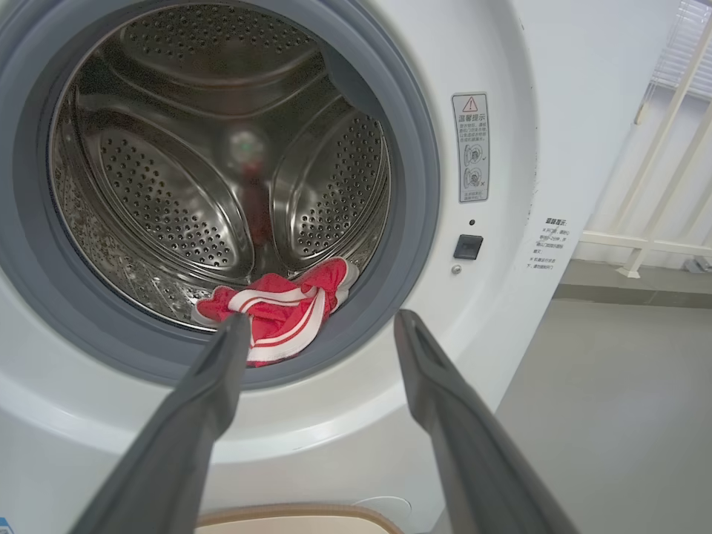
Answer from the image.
(1) what depth is the point at (x=10, y=202) at
Use cm. Format: JSON
Solution: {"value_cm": 22.4}
(2) what depth is the point at (x=507, y=123) at
Use cm. Format: JSON
Solution: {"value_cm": 27.8}
(3) what depth is the point at (x=517, y=76) at
Use cm. Format: JSON
Solution: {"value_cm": 25.7}
(4) what depth is the point at (x=41, y=351) at
Use cm. Format: JSON
Solution: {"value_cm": 27.3}
(5) what depth is the point at (x=670, y=305) at
Use cm. Format: JSON
Solution: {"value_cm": 153.8}
(6) what depth is the point at (x=453, y=24) at
Use cm. Format: JSON
Solution: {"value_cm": 24.2}
